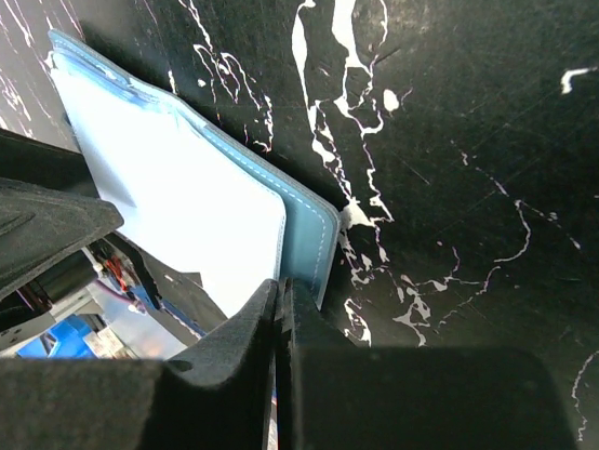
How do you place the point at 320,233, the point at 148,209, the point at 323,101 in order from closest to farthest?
the point at 323,101, the point at 320,233, the point at 148,209

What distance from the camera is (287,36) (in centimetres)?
10.4

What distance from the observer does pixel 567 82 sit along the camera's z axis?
6.8 centimetres

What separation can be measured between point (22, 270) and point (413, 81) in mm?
181

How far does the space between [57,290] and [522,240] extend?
0.381 meters

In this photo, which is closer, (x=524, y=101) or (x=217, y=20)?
(x=524, y=101)

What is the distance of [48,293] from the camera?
36.1cm

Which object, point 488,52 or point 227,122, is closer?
point 488,52

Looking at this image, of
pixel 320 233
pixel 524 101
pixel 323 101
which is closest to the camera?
pixel 524 101

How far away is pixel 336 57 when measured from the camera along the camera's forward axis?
0.318 ft

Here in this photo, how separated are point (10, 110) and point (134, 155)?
0.262 metres

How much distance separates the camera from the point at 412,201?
0.344ft

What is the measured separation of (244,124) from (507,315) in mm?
93

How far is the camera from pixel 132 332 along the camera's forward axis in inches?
24.34

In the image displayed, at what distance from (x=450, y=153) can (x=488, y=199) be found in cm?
1.3

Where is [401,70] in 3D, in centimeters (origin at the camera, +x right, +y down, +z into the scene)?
(2.1, -3.1, 8.8)

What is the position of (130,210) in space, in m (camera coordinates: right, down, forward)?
(-0.085, -0.007, 0.214)

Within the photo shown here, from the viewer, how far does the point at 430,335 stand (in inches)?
5.06

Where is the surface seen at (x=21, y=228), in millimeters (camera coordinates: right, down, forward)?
(-117, 2, 178)

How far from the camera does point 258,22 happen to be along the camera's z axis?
107 millimetres

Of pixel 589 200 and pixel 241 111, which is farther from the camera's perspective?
pixel 241 111

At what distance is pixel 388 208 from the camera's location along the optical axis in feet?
0.366
